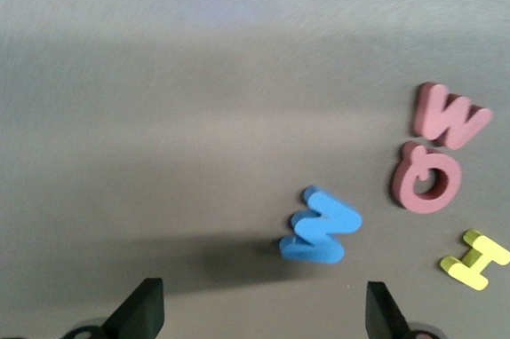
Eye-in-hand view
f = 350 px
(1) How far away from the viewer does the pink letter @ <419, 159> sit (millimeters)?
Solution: ~163 millimeters.
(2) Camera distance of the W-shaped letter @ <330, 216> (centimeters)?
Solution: ~16.6 centimeters.
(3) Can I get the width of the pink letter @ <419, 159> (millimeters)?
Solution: ~34 millimeters.
